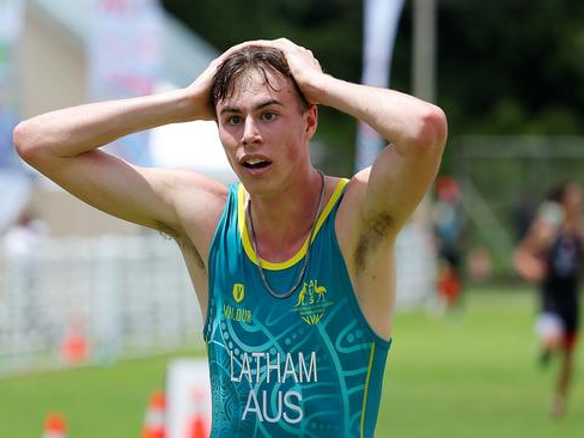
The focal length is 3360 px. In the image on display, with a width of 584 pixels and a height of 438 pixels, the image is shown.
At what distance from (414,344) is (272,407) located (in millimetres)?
40971

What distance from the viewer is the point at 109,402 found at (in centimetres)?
3296

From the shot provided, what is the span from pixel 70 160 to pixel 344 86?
1185mm

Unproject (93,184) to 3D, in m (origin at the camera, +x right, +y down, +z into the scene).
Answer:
(-0.61, -0.11, 10.43)

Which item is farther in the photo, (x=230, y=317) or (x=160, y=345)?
(x=160, y=345)

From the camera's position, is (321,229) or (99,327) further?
(99,327)

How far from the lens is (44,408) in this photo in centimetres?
3208

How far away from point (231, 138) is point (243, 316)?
520 millimetres

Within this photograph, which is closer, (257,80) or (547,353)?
(257,80)

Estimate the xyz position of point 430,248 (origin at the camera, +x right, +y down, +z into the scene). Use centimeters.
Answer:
(328, 70, 7984)

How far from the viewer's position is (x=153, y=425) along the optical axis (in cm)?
1887

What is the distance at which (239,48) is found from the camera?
9.73 meters

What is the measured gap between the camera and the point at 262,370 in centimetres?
952

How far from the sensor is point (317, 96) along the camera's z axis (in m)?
9.54

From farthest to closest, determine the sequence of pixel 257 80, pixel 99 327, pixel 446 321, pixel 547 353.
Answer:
pixel 446 321 > pixel 99 327 > pixel 547 353 > pixel 257 80

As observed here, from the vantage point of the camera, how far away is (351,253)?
31.4 ft

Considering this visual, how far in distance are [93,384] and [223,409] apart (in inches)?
1086

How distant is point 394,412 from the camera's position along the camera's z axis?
3134cm

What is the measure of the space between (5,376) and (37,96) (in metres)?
26.7

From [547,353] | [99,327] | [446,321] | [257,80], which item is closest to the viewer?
[257,80]

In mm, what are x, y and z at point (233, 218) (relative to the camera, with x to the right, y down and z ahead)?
(-173, -2, 9999)

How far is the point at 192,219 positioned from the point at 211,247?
0.31m

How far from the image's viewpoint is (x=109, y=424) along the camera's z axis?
28990mm
